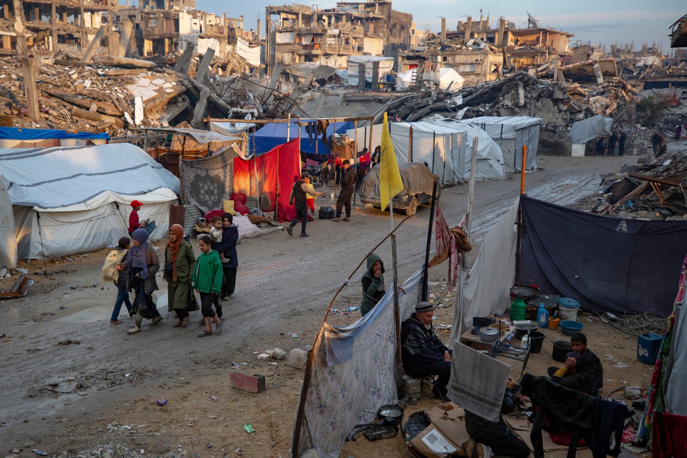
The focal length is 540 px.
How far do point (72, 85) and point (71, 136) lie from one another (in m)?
9.87

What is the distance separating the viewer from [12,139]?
50.1 feet

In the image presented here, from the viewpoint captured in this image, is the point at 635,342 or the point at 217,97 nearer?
the point at 635,342

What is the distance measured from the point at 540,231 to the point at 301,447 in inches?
246

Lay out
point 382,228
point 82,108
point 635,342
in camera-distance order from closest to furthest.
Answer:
1. point 635,342
2. point 382,228
3. point 82,108

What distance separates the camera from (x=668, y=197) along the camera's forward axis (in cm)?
1320

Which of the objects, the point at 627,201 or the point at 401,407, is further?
the point at 627,201

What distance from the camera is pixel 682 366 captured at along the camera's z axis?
4938 mm

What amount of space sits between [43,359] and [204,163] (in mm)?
7601

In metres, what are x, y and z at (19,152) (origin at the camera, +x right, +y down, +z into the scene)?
(-7.06, -1.67, 11.84)

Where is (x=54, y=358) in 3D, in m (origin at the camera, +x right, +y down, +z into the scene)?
(-3.51, 1.57, 6.60)

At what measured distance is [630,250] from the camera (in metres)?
8.34

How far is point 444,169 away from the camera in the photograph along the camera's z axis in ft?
66.0

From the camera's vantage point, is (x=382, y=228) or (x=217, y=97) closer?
(x=382, y=228)

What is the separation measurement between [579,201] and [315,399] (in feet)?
52.5

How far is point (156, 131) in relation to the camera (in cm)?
1372

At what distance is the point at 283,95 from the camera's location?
2830cm

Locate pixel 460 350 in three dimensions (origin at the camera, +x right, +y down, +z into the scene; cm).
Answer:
(98, 102, 454)

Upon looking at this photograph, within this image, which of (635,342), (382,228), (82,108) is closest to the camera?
(635,342)

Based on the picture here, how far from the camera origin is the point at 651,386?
16.6ft

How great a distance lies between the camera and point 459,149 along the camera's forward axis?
68.2 feet

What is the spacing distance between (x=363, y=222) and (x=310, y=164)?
7400mm

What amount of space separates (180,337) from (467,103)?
29.6 meters
